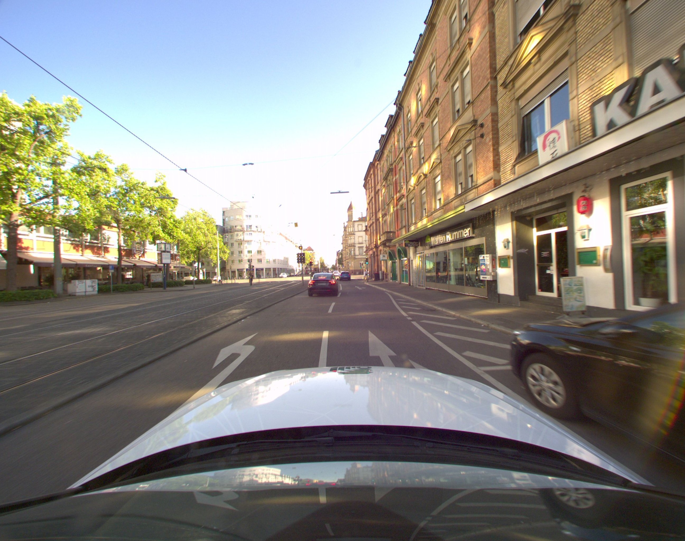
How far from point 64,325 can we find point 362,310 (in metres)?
9.83

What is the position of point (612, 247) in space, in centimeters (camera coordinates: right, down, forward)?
(623, -49, 602)

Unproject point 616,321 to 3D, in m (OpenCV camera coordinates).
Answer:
(2.22, 0.43, 2.11)

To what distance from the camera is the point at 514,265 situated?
9264 millimetres

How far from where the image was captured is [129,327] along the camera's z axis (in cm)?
753

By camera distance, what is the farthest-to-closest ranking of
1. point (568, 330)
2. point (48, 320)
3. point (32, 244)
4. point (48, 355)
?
1. point (32, 244)
2. point (48, 320)
3. point (48, 355)
4. point (568, 330)

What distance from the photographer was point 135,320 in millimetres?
8568

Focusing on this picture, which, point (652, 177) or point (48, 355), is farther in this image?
point (652, 177)

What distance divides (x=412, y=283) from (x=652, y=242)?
1656 cm

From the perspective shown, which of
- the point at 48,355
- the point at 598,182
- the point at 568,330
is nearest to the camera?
the point at 568,330

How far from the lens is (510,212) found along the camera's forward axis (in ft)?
30.8

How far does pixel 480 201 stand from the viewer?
9.07m

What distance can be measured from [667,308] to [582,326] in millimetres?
584

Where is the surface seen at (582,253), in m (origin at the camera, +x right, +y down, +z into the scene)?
(6.23, -0.41, 6.79)

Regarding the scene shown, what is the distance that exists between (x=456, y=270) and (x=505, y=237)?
4805mm

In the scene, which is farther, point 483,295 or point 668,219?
point 483,295

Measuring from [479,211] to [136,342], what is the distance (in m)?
11.7

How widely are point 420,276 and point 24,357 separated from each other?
61.7 ft

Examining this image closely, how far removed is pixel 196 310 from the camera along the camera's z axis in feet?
34.8

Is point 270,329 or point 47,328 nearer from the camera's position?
point 270,329

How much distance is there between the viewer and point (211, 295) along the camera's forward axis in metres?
18.2

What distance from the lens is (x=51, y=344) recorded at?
5.76 metres

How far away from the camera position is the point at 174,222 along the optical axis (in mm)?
35211
